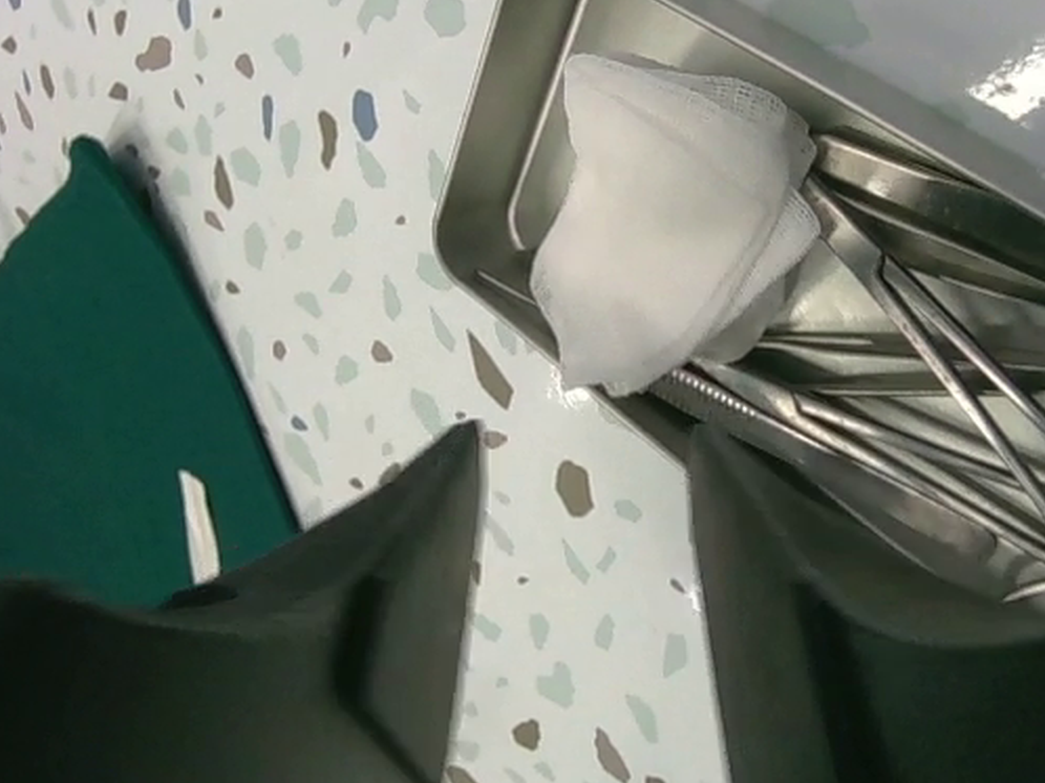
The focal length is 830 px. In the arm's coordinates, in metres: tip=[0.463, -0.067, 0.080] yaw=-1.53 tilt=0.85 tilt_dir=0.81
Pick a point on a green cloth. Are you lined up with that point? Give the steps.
Green cloth: pixel (78, 385)
Where the gripper would land if lowered vertically: (739, 362)
Offset right in the picture ≈ -0.405 m
Offset up in the picture ≈ -0.099 m
Picture right, in the arm's axes = (cos(yaw), sin(yaw)) = (cos(-1.53), sin(-1.53)) = (0.041, -0.999)
Picture up, in the arm's axes = (-sin(yaw), cos(yaw)) = (0.999, 0.041)
Move = offset right · picture right + offset up · picture up = -0.405 · (0.041, -0.999) + (-0.099) · (0.999, 0.041) = (-0.116, 0.401) m
Goal = tip + move = (0.463, -0.067) + (-0.116, 0.401) = (0.347, 0.334) m
Length of the move = √((-0.116)² + 0.401²) = 0.417 m
Lined up (within 0.02 m)? 0.417 ≥ 0.02, so no
